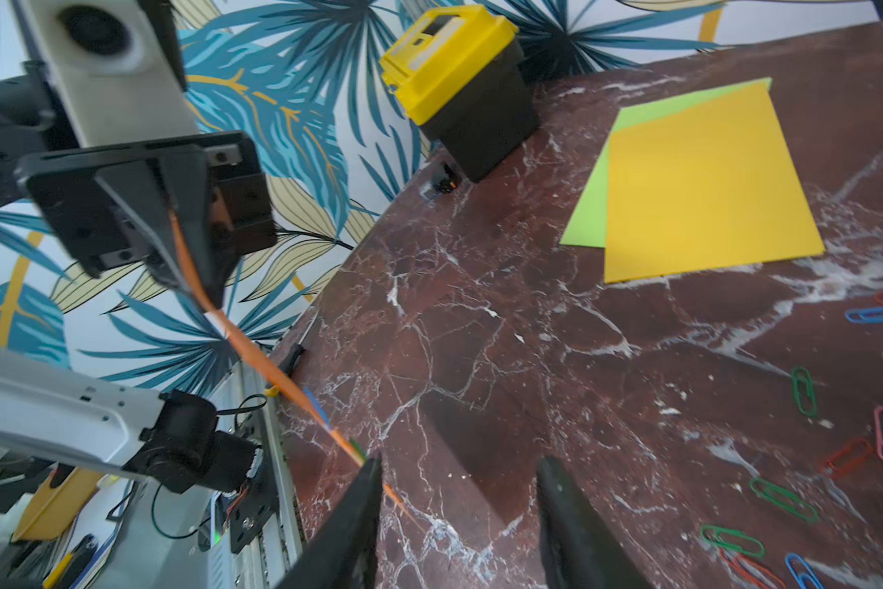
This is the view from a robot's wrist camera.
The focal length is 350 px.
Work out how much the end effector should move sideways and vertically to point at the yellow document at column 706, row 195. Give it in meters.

0.229 meters right / 0.008 meters up.

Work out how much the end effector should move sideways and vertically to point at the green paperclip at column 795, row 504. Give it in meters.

0.185 meters right / 0.102 meters down.

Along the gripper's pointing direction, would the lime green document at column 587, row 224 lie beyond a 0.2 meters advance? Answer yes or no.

Yes.

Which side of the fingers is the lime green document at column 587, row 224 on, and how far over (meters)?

0.142 meters right.

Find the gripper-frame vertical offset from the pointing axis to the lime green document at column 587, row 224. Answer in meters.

0.036 meters down.

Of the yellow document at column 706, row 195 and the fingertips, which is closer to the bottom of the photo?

The fingertips.

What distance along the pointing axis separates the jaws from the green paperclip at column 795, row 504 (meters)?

Roughly 0.057 meters.

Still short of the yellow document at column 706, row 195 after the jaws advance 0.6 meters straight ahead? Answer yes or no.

No.

